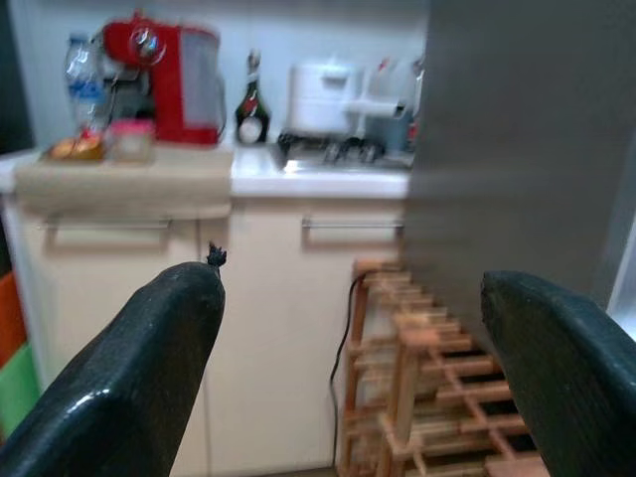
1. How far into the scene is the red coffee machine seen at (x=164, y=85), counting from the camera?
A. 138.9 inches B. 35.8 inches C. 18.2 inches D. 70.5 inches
B. 35.8 inches
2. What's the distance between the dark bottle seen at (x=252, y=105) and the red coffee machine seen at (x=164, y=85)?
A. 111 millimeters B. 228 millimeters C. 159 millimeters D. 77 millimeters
B. 228 millimeters
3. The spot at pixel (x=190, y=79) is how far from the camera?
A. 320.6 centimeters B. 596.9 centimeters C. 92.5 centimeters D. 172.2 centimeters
C. 92.5 centimeters
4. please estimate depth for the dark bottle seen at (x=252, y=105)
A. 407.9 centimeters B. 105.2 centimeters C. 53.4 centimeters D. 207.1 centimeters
B. 105.2 centimeters
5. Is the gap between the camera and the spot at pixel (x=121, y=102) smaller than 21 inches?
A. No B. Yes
A. No
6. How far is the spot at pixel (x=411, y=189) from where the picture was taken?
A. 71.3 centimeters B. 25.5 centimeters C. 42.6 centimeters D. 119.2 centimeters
A. 71.3 centimeters
